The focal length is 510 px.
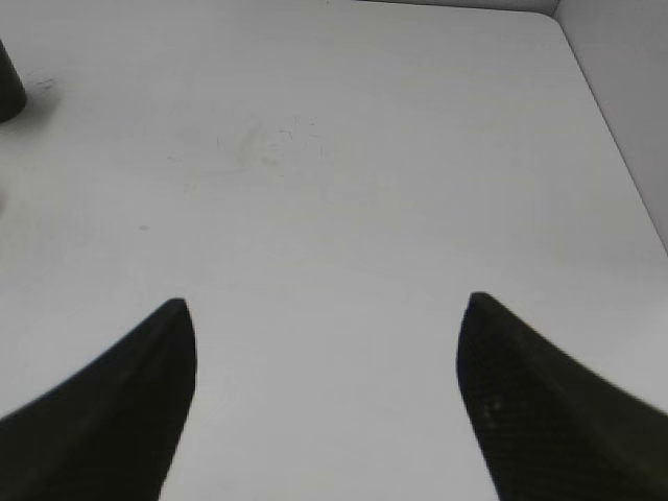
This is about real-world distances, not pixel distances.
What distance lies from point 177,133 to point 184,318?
0.386 meters

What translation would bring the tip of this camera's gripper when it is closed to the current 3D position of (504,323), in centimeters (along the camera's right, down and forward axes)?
(3.5, -0.7, -1.7)

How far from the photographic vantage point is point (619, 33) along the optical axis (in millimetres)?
498

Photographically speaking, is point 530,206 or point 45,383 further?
point 530,206

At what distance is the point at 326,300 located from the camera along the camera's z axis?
14.55 inches

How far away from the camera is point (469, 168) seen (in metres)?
0.459

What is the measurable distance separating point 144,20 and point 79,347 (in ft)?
1.264

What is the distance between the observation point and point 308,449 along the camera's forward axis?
0.308m

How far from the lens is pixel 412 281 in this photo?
1.259 feet

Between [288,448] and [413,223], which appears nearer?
[288,448]

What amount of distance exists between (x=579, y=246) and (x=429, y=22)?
32.9cm

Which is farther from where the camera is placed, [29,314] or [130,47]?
[130,47]

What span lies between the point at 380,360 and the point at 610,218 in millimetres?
240

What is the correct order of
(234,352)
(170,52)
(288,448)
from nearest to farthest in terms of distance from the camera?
1. (288,448)
2. (234,352)
3. (170,52)

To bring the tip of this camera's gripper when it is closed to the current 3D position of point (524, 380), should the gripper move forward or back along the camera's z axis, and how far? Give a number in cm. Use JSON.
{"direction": "back", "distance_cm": 3.1}

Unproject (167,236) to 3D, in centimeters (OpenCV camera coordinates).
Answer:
(-12.9, 0.4, 39.4)

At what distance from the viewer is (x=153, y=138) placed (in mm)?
457

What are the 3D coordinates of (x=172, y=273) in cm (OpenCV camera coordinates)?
(-11.9, 3.1, 37.5)

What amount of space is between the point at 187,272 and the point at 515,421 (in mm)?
315

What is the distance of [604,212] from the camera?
437mm

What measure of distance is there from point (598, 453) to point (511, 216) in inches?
14.94

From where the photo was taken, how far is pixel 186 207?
41.2 cm

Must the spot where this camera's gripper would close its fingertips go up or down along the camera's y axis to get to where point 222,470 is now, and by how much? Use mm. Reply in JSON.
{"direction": "down", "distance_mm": 113}

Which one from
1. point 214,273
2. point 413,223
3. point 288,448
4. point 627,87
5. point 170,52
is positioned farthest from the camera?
point 170,52

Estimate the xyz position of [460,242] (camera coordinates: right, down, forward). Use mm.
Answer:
(99, 9, 408)

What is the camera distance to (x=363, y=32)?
580 millimetres

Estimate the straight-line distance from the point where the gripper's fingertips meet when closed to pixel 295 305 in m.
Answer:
0.247
